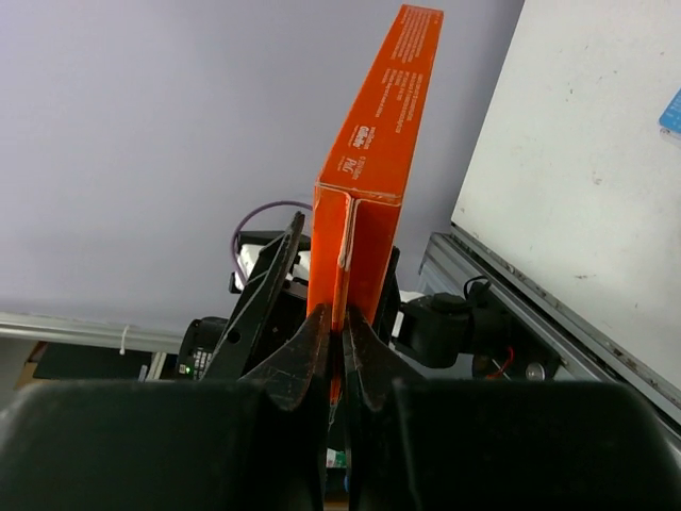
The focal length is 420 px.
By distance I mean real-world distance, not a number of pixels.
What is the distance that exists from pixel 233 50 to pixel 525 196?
0.476 metres

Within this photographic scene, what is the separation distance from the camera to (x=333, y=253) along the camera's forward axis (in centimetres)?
12.8

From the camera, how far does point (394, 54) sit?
18.6 cm

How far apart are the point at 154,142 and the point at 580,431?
72.4cm

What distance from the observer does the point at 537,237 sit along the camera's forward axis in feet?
1.744

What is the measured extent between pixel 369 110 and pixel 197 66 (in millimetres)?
581

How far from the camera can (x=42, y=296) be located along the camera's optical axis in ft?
2.376

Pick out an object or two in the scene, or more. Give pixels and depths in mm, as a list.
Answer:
- box (383, 118): 142 mm

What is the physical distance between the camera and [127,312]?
762mm

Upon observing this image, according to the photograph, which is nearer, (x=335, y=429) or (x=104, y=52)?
(x=335, y=429)

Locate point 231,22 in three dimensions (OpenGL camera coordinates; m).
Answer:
(-0.158, 0.342, -0.615)

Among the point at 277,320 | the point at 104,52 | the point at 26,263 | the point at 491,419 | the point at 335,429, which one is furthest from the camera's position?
the point at 26,263

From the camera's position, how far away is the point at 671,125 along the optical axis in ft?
1.182

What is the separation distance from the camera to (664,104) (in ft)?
1.293

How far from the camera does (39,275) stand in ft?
2.327

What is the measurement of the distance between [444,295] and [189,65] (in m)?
0.500

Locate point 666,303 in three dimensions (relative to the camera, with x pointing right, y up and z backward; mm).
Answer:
(288, -44, -363)

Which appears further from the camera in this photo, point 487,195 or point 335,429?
point 487,195
